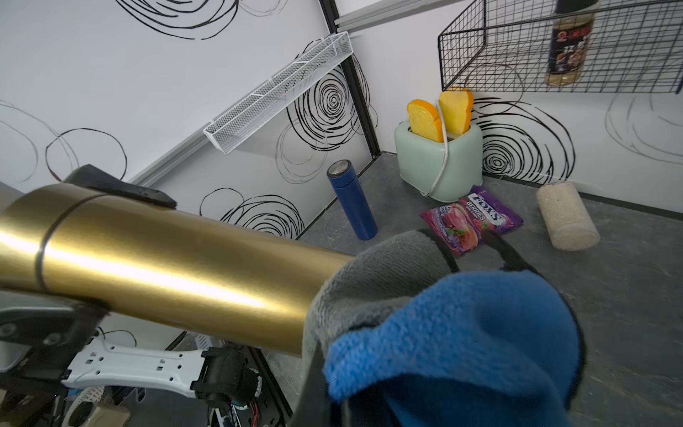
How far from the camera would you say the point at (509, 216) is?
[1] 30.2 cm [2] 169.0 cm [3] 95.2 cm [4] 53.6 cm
[4]

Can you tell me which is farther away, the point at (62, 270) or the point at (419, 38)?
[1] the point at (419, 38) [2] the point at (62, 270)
[1]

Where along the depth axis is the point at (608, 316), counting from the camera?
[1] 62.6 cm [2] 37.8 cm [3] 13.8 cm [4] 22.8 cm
[2]

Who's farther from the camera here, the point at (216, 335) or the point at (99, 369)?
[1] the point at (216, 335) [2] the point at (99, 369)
[2]

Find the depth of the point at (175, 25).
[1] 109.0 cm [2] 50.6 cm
[2]

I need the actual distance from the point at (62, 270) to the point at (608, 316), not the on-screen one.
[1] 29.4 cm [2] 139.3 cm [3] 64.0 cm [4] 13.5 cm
[3]

